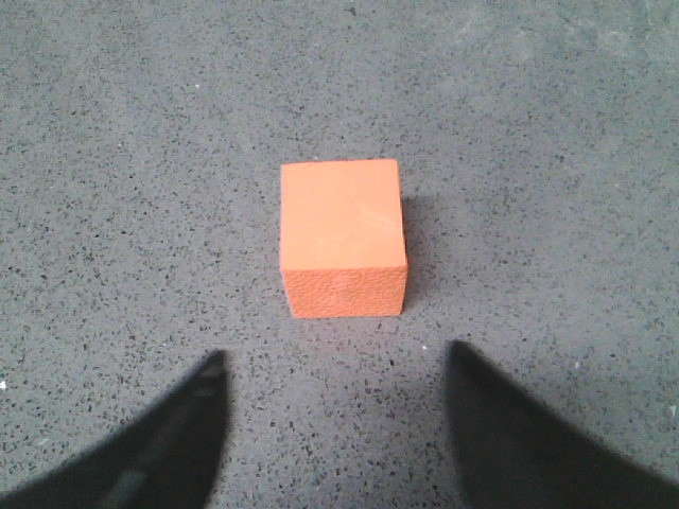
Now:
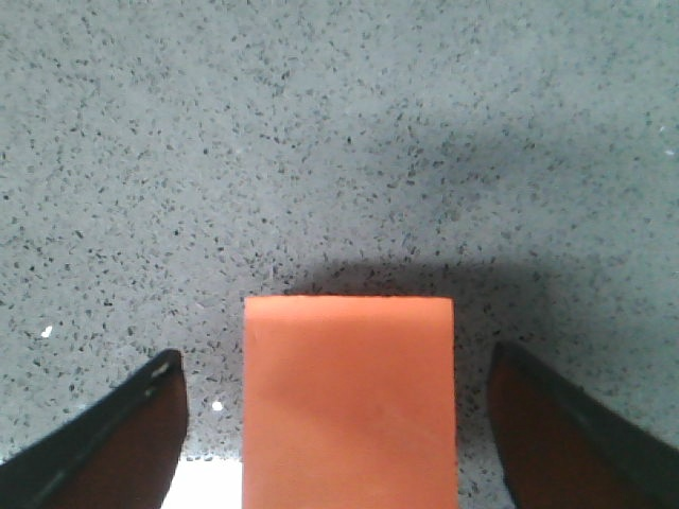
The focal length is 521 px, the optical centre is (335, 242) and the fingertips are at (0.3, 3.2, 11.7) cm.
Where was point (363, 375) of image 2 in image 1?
[348, 195]
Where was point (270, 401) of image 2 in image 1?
[295, 209]
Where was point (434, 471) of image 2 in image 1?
[390, 236]
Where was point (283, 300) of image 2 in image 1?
[302, 165]
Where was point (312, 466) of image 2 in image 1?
[320, 237]
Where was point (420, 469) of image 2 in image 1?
[382, 236]
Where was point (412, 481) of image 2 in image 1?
[377, 242]
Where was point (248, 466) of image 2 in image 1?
[284, 239]
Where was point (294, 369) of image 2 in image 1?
[309, 195]
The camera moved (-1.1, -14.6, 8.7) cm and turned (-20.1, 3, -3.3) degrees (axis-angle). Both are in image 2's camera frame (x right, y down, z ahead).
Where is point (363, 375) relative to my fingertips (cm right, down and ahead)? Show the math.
Match in image 1: (348, 195)
Lens distortion: small
Without the rotation = (348, 195) rotated by (20.1, -3, 3.3) degrees = (329, -4)
Disparity in y = -4 - 375 = -379 px
Pixels from centre = -4 - 242 = -246 px
Depth = (focal length * move down - pixels from centre * move ahead) / disparity = (521 * (-14.6) - (-246) * 8.7) / (-379) = (-7606.6 - (-2140.2)) / (-379) = -5466.4 / (-379) = 14.4 cm
Right of the camera = (x - centre x) * depth / focal length = (363 - 335) * 14.4 / 521 = 0.8 cm
Down from the camera = (y - centre y) * depth / focal length = (375 - 242) * 14.4 / 521 = 3.7 cm
From the fingertips = (right, down, depth) - fingertips = (0.8, 3.7, 14.4) - (0.3, 3.2, 11.7) = (0.5, 0.5, 2.7) cm
Between the fingers? no
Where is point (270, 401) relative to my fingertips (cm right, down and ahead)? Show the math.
Match in image 1: (295, 209)
Lens distortion: small
Without the rotation = (295, 209) rotated by (20.1, -3, 3.3) degrees = (270, 9)
Disparity in y = 9 - 401 = -392 px
Pixels from centre = 9 - 242 = -233 px
Depth = (focal length * move down - pixels from centre * move ahead) / disparity = (521 * (-14.6) - (-233) * 8.7) / (-392) = (-7606.6 - (-2027.1)) / (-392) = -5579.5 / (-392) = 14.2 cm
Right of the camera = (x - centre x) * depth / focal length = (270 - 335) * 14.2 / 521 = -1.8 cm
Down from the camera = (y - centre y) * depth / focal length = (401 - 242) * 14.2 / 521 = 4.3 cm
From the fingertips = (right, down, depth) - fingertips = (-1.8, 4.3, 14.2) - (0.3, 3.2, 11.7) = (-2.1, 1.1, 2.5) cm
Between the fingers? no
